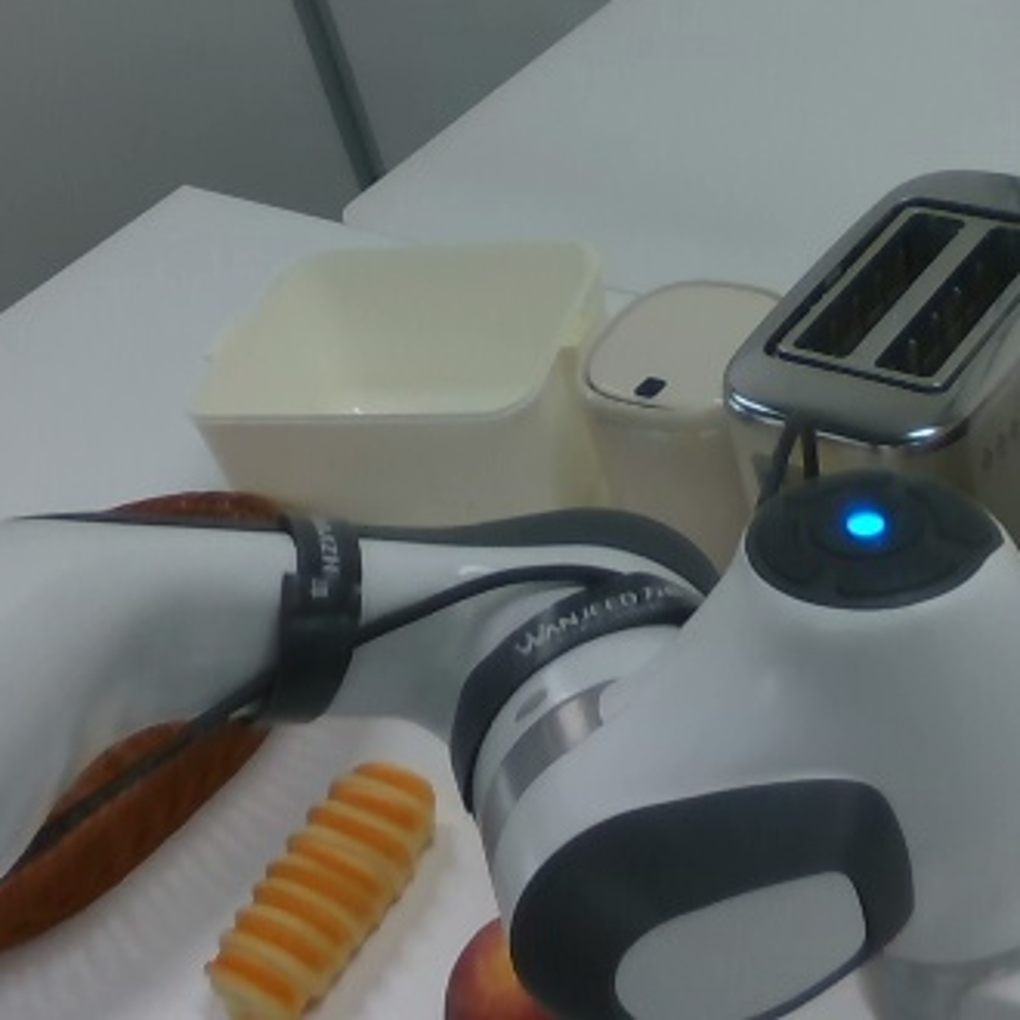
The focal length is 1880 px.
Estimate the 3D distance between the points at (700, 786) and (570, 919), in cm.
4.9
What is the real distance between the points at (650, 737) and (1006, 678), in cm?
9.8
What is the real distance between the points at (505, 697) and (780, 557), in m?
0.10
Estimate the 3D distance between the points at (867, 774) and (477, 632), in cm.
14.2
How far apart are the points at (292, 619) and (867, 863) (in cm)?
18.6
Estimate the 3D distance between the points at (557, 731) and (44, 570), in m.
0.15
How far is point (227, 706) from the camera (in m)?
0.57
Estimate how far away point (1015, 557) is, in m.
0.52
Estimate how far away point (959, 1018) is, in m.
0.56
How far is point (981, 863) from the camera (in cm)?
53.1
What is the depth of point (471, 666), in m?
0.59
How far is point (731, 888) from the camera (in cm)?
49.4
